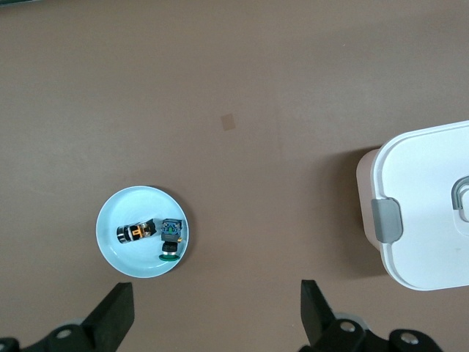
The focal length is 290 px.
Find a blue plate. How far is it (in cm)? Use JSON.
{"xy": [135, 204], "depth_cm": 57.2}
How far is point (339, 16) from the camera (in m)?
0.537
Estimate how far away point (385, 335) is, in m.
0.571
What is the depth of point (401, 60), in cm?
53.9
